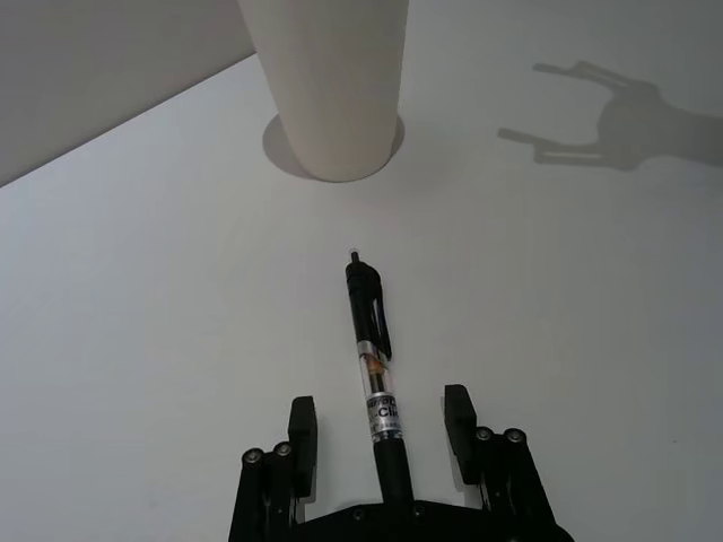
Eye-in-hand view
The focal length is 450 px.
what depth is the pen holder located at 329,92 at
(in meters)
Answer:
Approximately 0.213 m.
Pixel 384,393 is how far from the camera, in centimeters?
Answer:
Approximately 18.3 cm.
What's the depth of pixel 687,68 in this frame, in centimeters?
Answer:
Approximately 33.5 cm.
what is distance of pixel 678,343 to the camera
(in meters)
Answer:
Approximately 0.200 m.
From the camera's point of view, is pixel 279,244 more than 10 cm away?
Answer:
Yes.
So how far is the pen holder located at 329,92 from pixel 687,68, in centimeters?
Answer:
Approximately 29.7 cm.
